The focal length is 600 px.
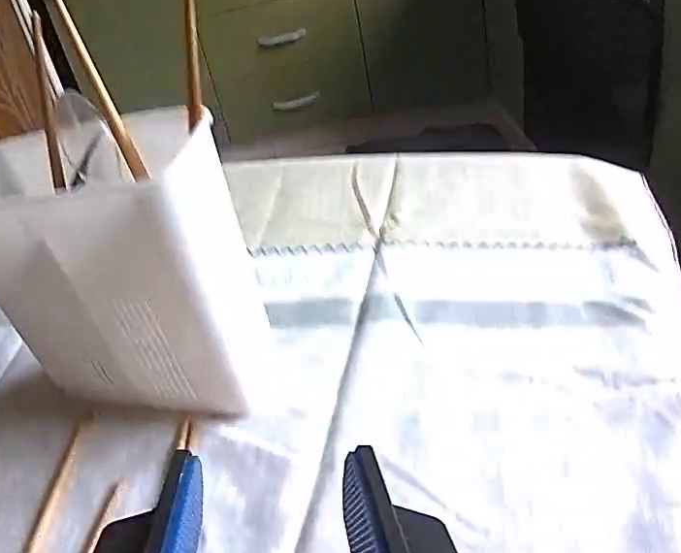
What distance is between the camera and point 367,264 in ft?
1.327

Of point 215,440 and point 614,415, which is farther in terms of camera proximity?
point 215,440

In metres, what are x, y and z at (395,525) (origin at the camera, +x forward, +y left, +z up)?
(0.092, -0.010, -0.040)

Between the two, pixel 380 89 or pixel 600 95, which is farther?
pixel 380 89

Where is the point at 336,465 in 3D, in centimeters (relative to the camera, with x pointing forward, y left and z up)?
(29.3, 0.1, -9.5)

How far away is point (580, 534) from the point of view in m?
0.244

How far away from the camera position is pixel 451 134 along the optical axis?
1870 mm

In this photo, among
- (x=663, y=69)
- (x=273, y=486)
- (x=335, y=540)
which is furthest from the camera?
(x=663, y=69)

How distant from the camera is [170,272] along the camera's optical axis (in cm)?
24.7

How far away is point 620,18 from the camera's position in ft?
3.286

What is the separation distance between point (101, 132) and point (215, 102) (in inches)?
64.20

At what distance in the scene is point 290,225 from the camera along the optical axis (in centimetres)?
45.0

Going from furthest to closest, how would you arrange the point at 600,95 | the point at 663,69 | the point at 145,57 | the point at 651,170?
the point at 145,57 > the point at 600,95 > the point at 651,170 > the point at 663,69

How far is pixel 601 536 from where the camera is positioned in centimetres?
24.1

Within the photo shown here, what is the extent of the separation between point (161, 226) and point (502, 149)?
1657 mm

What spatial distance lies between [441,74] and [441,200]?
1551mm

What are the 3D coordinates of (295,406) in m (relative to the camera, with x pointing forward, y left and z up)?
(0.325, 0.024, -0.071)

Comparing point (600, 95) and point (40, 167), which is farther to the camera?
point (600, 95)

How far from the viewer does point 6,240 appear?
0.249m

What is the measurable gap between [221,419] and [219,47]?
62.54 inches

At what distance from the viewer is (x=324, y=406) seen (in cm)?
32.2

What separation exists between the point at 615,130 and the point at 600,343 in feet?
3.357

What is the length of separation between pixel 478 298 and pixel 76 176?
9.61 inches
